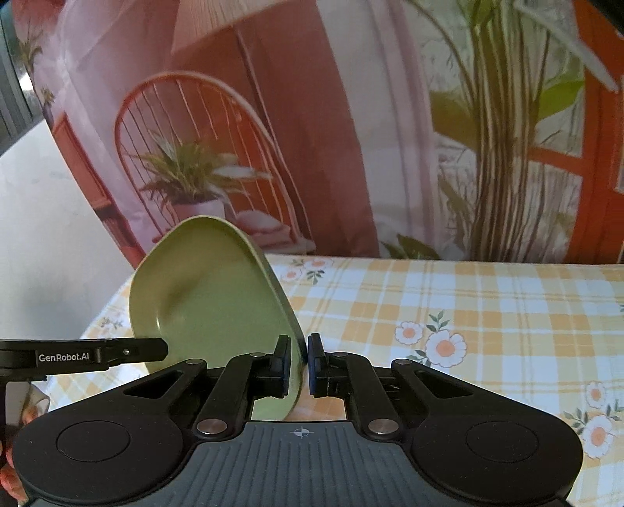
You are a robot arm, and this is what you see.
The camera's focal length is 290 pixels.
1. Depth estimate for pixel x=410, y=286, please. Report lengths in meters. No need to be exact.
Approx. 0.30 m.
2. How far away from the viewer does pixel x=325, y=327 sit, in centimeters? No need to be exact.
Approx. 29 cm.
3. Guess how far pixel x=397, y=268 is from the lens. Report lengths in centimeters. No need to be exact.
Approx. 32 cm.
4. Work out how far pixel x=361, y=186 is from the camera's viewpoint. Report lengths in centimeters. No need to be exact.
Approx. 37 cm.
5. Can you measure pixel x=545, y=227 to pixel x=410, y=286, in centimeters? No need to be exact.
Approx. 20 cm.
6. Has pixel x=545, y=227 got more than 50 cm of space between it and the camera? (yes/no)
No.
